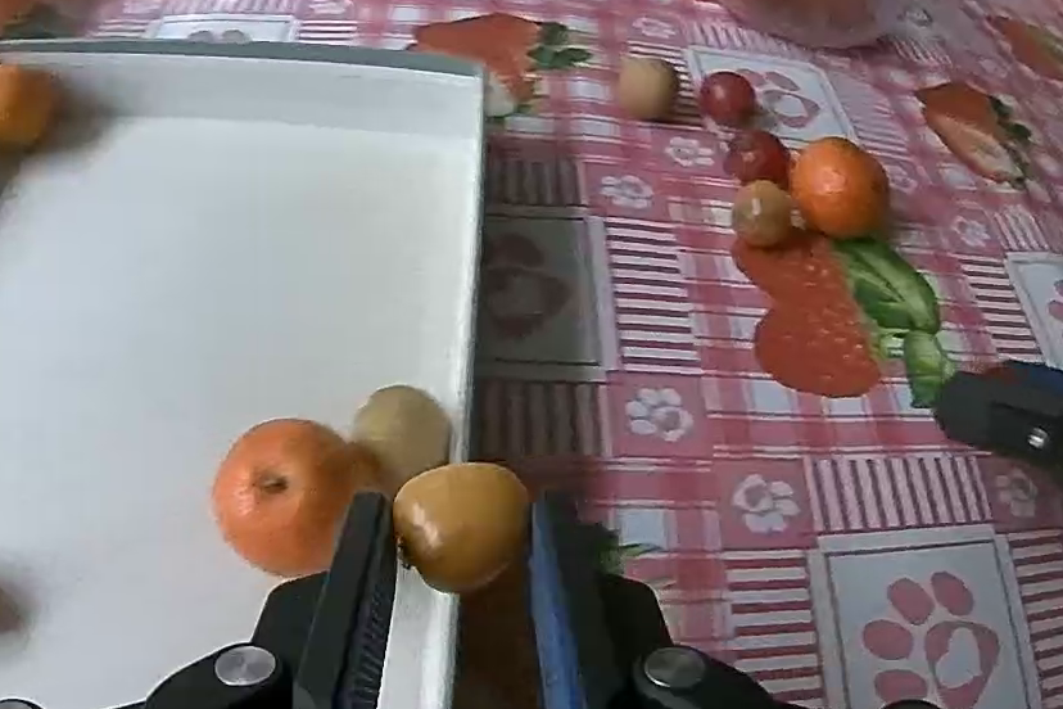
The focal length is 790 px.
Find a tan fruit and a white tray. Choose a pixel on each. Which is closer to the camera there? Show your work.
Tan fruit: at (401, 421), depth ≈ 19.2 cm
White tray: at (22, 357), depth ≈ 21.9 cm
Comparison: 19.2 < 21.9
Closer to the camera: tan fruit
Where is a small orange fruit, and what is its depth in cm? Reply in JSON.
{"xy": [836, 184], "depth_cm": 25.9}
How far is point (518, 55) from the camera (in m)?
0.34
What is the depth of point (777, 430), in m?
0.23
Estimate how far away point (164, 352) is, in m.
0.23
